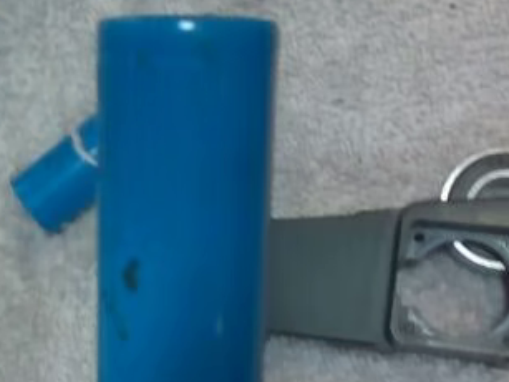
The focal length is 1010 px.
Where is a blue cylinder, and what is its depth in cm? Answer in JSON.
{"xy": [186, 82], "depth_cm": 8.0}
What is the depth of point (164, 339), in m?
0.084
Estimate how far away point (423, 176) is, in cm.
26.7
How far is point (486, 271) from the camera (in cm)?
25.4
